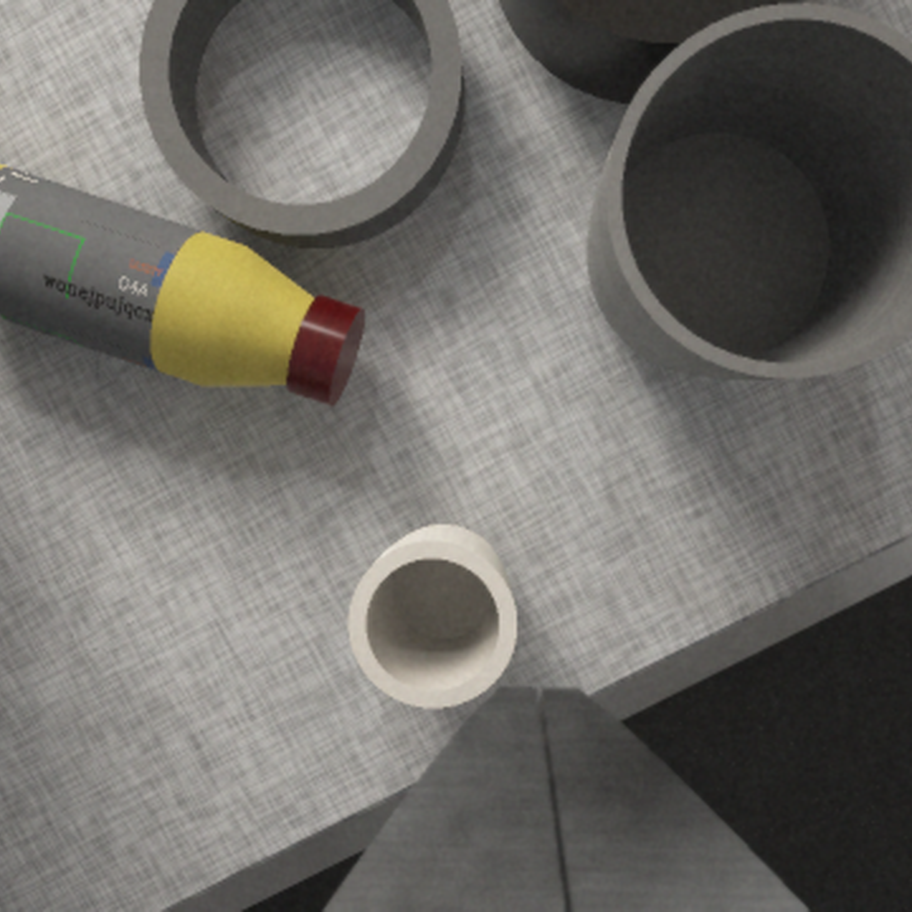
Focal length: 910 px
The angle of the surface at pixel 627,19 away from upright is 90°.
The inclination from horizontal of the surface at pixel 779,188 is 0°.
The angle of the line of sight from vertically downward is 4°.
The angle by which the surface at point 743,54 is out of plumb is 1°.
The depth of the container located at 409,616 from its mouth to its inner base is 5cm.
